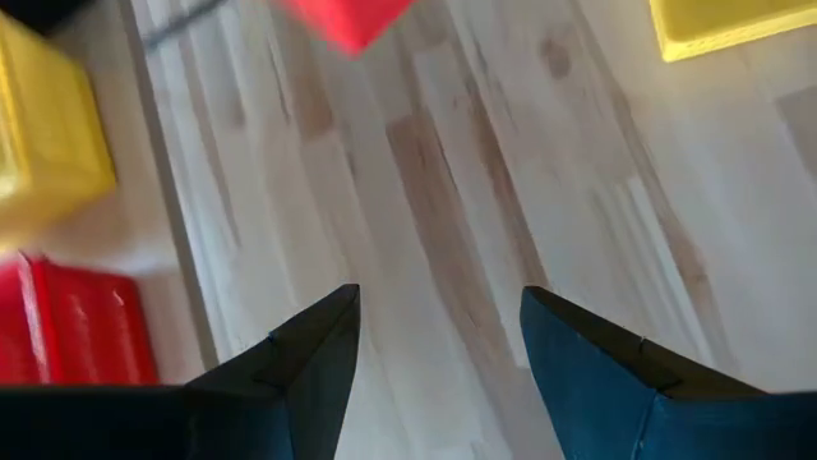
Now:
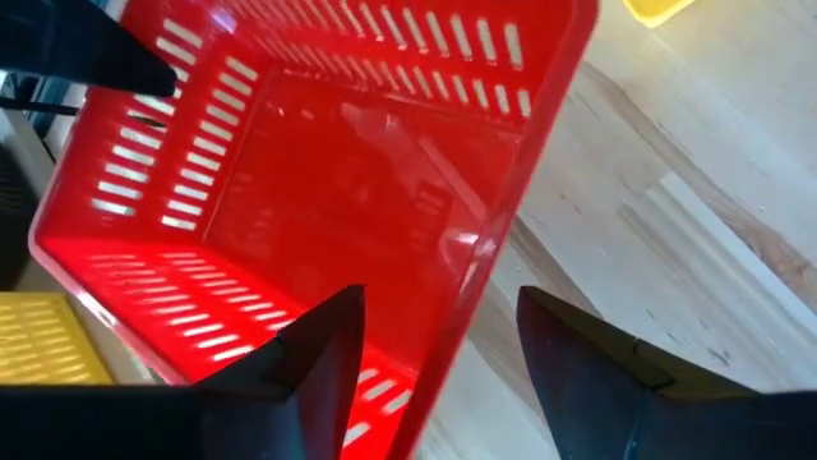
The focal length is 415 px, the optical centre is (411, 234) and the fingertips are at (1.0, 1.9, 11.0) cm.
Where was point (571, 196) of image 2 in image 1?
[557, 168]
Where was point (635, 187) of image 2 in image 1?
[607, 179]
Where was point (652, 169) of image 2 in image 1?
[625, 169]
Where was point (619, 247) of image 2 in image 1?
[578, 222]
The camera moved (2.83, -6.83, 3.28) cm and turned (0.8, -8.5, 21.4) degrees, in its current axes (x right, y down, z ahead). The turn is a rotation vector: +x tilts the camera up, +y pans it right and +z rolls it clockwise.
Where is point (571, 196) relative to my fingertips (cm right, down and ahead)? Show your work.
Match in image 1: (557, 168)
Lens distortion: small
Corrected for the turn = (557, 168) rotated by (-0.8, 8.5, -21.4) degrees = (592, 107)
Disparity in y = 107 − 196 = -89 px
Pixels from centre = 107 − 234 = -127 px
Depth = (focal length × move down − pixels from centre × move ahead) / disparity = (415 × (-6.83) − (-127) × 3.28) / (-89) = (-2834.45 − (-416.56)) / (-89) = -2417.89 / (-89) = 27.2 cm
Right of the camera = (x − centre x) × depth / focal length = (571 − 411) × 27.2 / 415 = 10.5 cm
Down from the camera = (y − centre y) × depth / focal length = (196 − 234) × 27.2 / 415 = -2.5 cm
Offset = (right, down, depth) − fingertips = (10.5, -2.5, 27.2) − (1.0, 1.9, 11.0) = (9.5, -4.4, 16.2) cm
Would closing now pinch that exact spot? no
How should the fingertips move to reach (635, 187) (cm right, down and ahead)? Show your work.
Match in image 1: (607, 179)
Lens distortion: small
Corrected for the turn = (607, 179) rotated by (-0.8, 8.5, -21.4) degrees = (650, 96)
Disparity in y = 96 − 187 = -91 px
Pixels from centre = 96 − 234 = -138 px
Depth = (focal length × move down − pixels from centre × move ahead) / disparity = (415 × (-6.83) − (-138) × 3.28) / (-91) = (-2834.45 − (-452.64)) / (-91) = -2381.81 / (-91) = 26.2 cm
Right of the camera ≈ 14.3 cm
Down from the camera ≈ -3.0 cm
Offset = (right, down, depth) − fingertips = (14.3, -3.0, 26.2) − (1.0, 1.9, 11.0) = (13.3, -4.9, 15.2) cm
Would closing now pinch that exact spot? no
